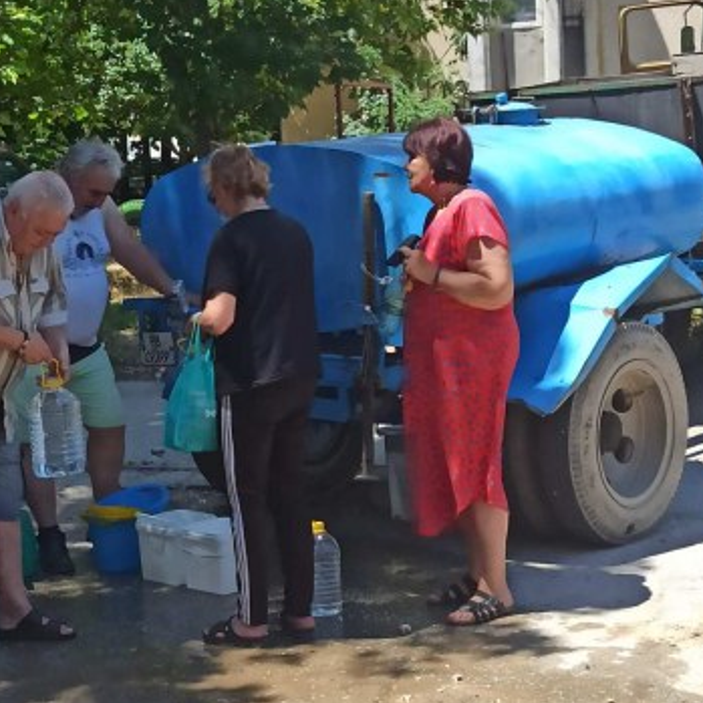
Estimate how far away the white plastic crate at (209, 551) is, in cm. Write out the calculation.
Edge pixels: (214, 516), (219, 596)
Actual size ≈ 30.0 cm
Apparent size = √((219 - 214)² + (596 - 516)²) = 80 px
Focal length ≈ 1950 px
Depth = focal length · actual size / apparent size = 1950 · 30.0 / 80 = 731.2 cm
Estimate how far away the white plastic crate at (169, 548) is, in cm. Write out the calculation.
Edge pixels: (175, 509), (175, 587)
Actual size ≈ 30.1 cm
Apparent size = 587 - 509 = 78 px
Depth = focal length · actual size / apparent size = 1950 · 30.1 / 78 = 752.5 cm
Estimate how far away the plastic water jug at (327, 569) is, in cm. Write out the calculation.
Edge pixels: (323, 521), (323, 618)
Actual size ≈ 35.7 cm
Apparent size = 618 - 521 = 97 px
Depth = focal length · actual size / apparent size = 1950 · 35.7 / 97 = 717.7 cm
